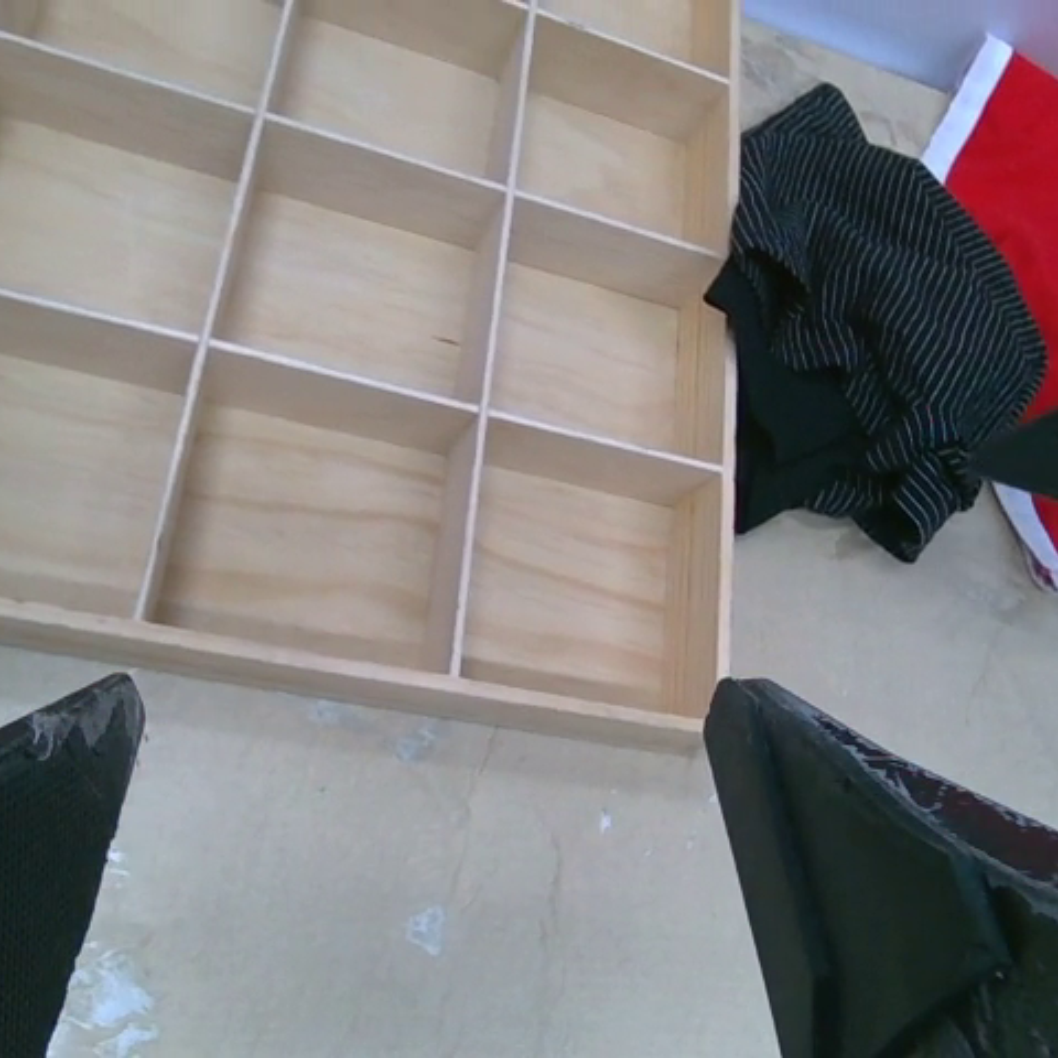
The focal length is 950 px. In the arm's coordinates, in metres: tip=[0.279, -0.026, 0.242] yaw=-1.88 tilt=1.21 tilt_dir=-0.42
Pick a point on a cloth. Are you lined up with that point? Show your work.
Cloth: at (867, 296)
Spot straight below the gripper: (289, 814)
Error right in the picture ≈ 0.247 m
Error up in the picture ≈ 0.240 m
Picture right, in the arm's axes = (cos(yaw), sin(yaw)) = (cos(-1.88), sin(-1.88)) = (-0.304, -0.953)
Picture up, in the arm's axes = (-sin(yaw), cos(yaw)) = (0.953, -0.304)
Move = error right * picture right + error up * picture up = 0.247 * (-0.304, -0.953) + 0.240 * (0.953, -0.304) = (0.154, -0.308) m
New position = tip + move = (0.279, -0.026) + (0.154, -0.308) = (0.433, -0.334) m
Length of the move = sqrt(0.154^2 + (-0.308)^2) = 0.344 m
Lined up (within 0.02 m)? 0.344 >= 0.02, so no
